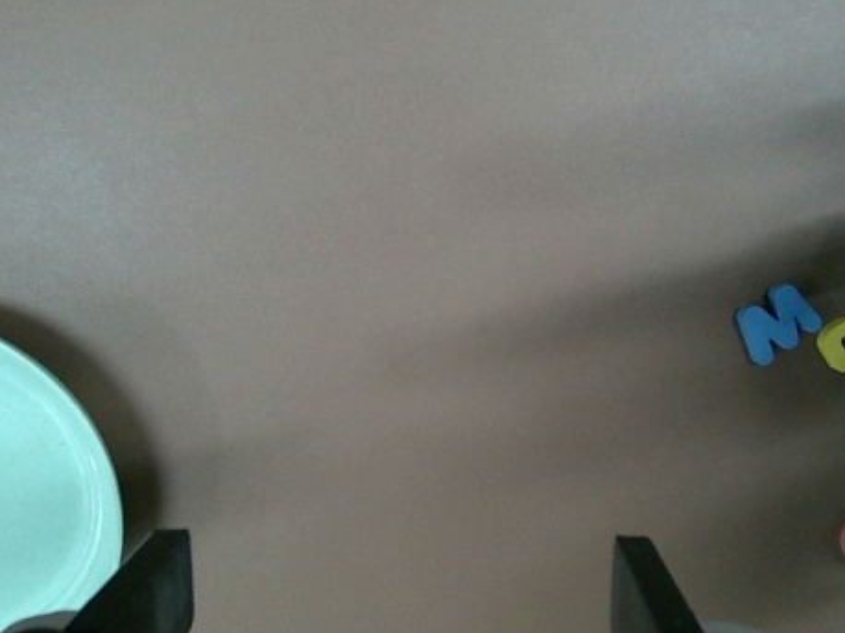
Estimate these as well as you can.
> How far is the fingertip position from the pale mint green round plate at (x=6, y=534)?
That's about 28.1 centimeters.
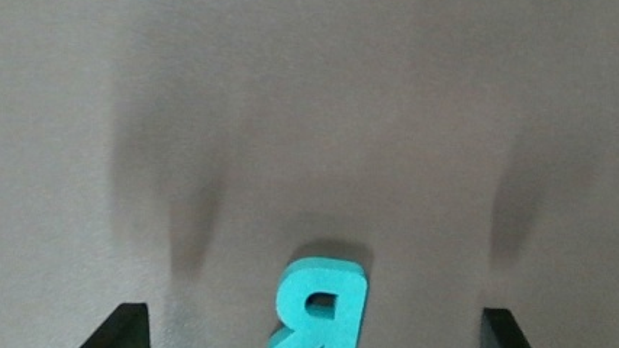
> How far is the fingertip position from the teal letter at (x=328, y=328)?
That's about 0.7 centimeters.
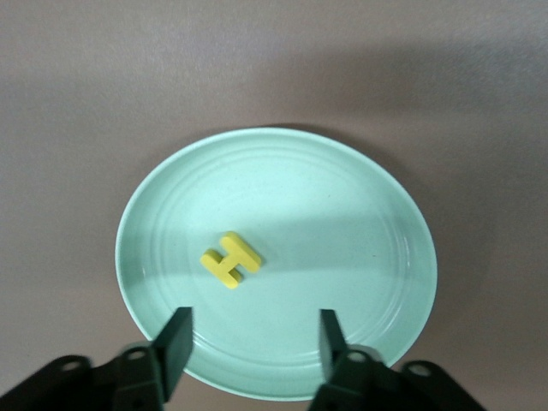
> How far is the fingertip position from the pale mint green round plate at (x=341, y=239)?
That's about 8.4 centimeters.
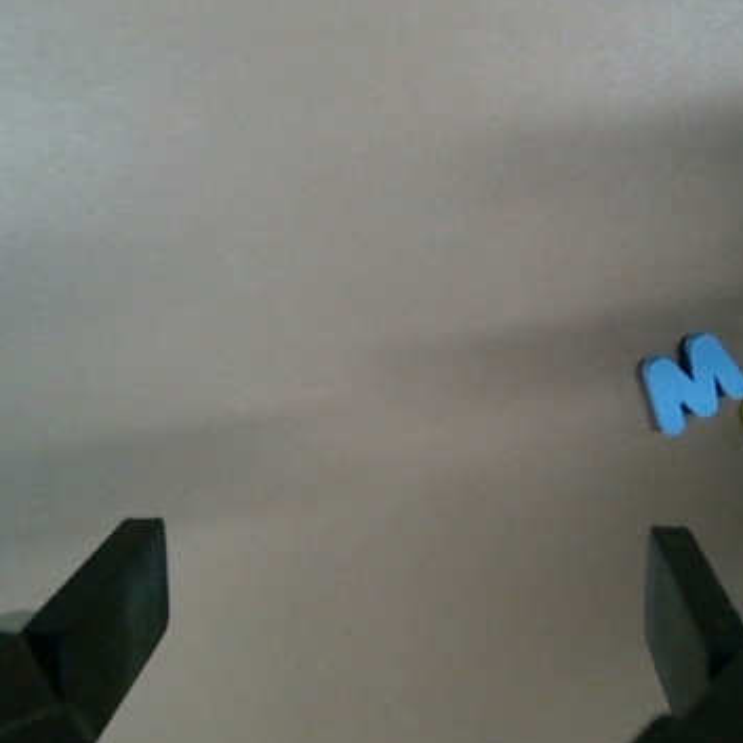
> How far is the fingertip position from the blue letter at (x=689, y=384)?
That's about 18.7 centimeters.
